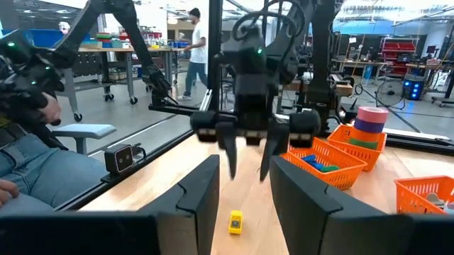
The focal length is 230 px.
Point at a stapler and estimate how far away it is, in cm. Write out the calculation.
Pixel: (235, 222)
Edge pixels: (235, 233), (236, 209)
Size in pixels = √((236 - 235)² + (233 - 209)²) = 24 px
True size ≈ 3.2 cm
Depth = focal length · true size / size in pixels = 230 · 3.2 / 24 = 30.7 cm
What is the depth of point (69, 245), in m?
0.034
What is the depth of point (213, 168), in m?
0.087
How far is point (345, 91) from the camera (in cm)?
69.2
